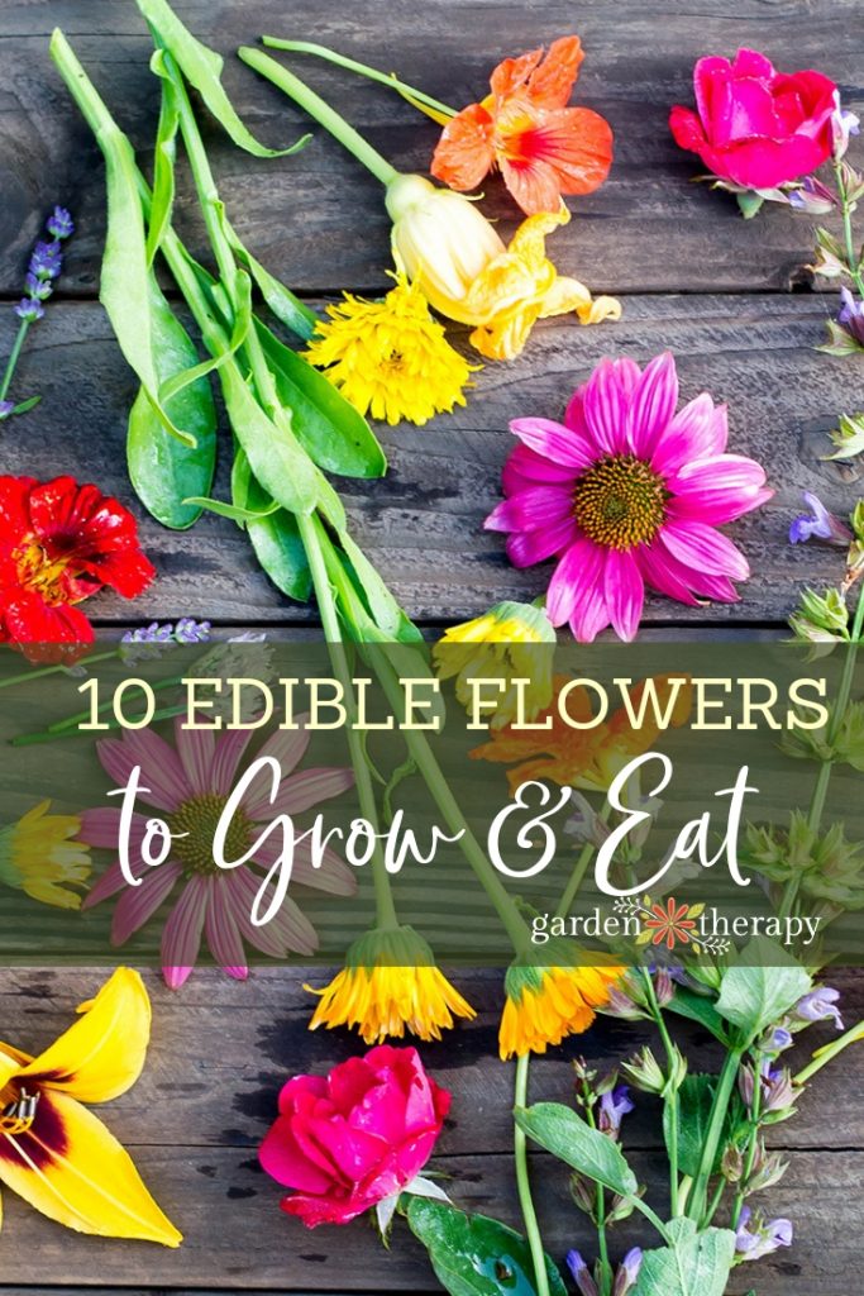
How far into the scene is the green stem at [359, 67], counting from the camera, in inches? approx. 24.0 inches
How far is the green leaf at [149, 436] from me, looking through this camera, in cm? approx. 60.0 centimetres
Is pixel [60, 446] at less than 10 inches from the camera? nope
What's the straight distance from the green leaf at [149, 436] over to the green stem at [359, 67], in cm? approx. 13.4 centimetres
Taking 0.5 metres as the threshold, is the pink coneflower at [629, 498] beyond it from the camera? yep
